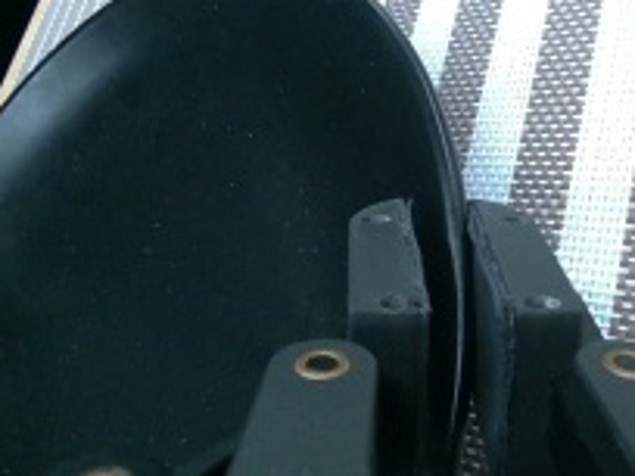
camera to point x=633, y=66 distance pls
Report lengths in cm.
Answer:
11.7 centimeters
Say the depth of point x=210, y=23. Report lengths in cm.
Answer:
17.9 centimeters
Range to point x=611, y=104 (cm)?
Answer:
11.8 centimeters
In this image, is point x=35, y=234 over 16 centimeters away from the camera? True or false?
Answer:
True
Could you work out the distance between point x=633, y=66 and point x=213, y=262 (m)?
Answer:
0.107 meters
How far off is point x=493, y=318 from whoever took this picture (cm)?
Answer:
7.8 centimeters
